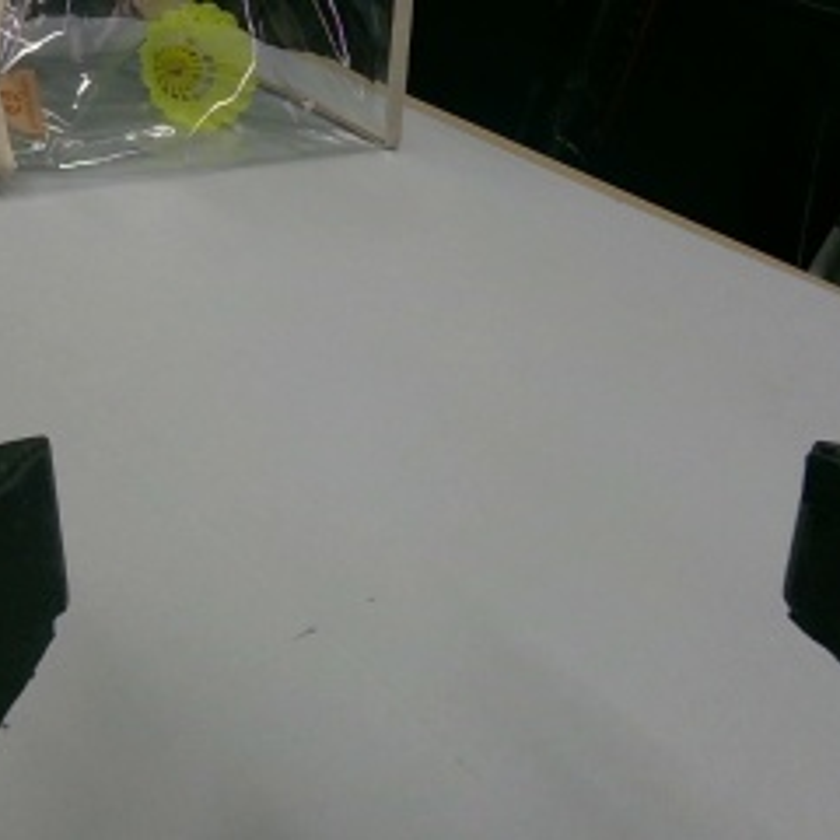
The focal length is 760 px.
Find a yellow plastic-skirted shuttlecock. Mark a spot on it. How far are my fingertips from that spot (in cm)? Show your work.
Where the fingertips would meet: pixel (419, 463), depth ~ 11.2 cm
Yellow plastic-skirted shuttlecock: pixel (197, 61), depth ~ 43.8 cm
Ahead = object depth - fingertip depth = 43.8 - 11.2 = 32.6 cm
Right of the fingertips ~ -10.2 cm
Down from the fingertips ~ -21.3 cm
Total distance = sqrt(ahead**2 + right**2 + down**2) = sqrt(32.6**2 + (-10.2)**2 + (-21.3)**2) = 40.3 cm
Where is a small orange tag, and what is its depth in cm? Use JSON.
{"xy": [19, 82], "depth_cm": 33.7}
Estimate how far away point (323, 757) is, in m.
0.147
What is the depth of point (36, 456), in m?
0.082
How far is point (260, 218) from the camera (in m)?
0.348
